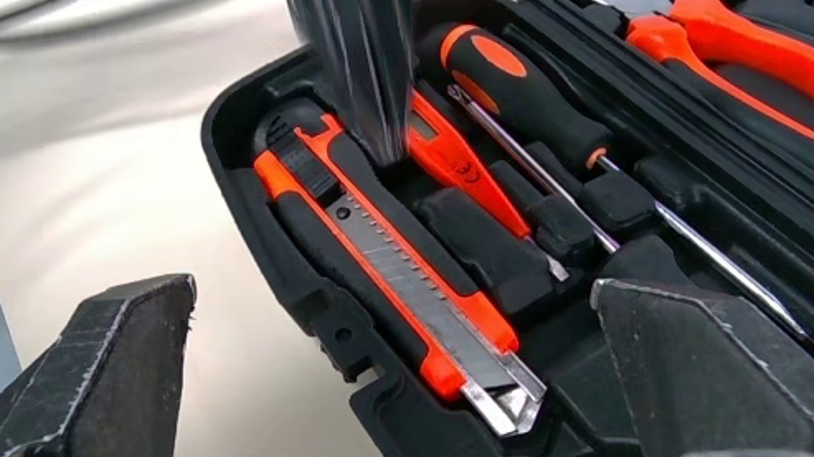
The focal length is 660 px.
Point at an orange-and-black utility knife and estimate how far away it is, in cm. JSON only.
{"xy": [402, 282], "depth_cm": 20.2}
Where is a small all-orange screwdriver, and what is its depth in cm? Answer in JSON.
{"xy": [451, 157], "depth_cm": 23.0}
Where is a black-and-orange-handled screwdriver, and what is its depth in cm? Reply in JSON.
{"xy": [534, 101], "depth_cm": 23.8}
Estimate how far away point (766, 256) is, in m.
0.20
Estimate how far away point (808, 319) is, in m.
0.18
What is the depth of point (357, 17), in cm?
15.5
